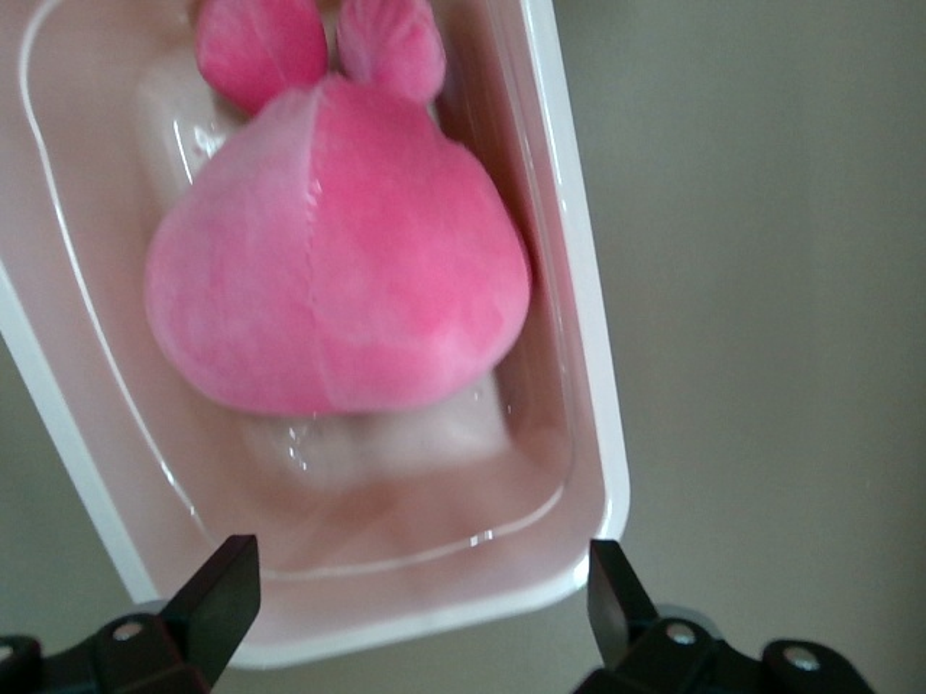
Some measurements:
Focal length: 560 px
The horizontal offset in the image from the tool tip to the toy at pixel (x=333, y=260) is 4.1 centimetres to the left.
The horizontal offset in the image from the tool tip to the box at pixel (x=580, y=360) is 6.3 centimetres to the right.
Projected onto the approach axis, the distance from the fingertips to the box at pixel (x=580, y=360) comes to 9.1 centimetres.
Looking through the camera, the toy at pixel (x=333, y=260) is about 22.2 centimetres away.
